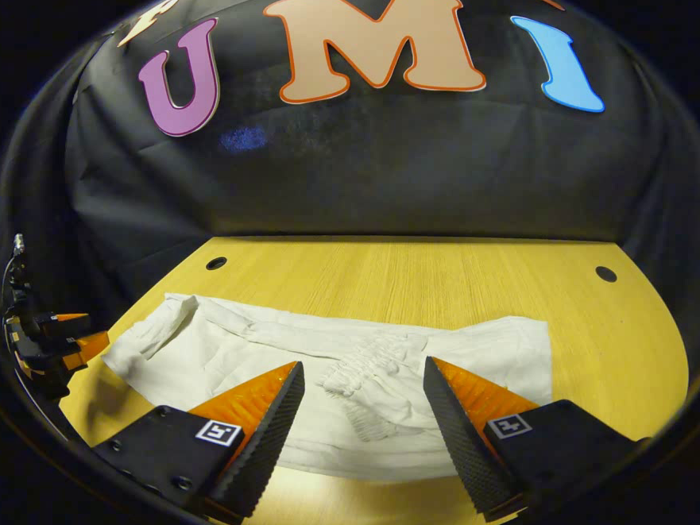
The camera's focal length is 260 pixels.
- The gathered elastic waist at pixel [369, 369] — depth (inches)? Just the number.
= 8.8
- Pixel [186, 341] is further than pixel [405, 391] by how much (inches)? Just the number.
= 6.0
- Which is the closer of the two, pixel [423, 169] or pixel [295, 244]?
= pixel [423, 169]
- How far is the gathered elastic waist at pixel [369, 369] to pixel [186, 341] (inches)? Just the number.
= 13.0
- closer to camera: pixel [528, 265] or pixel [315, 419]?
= pixel [315, 419]
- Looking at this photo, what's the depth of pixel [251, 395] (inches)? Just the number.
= 4.0
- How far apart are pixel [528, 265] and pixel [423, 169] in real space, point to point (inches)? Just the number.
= 11.9
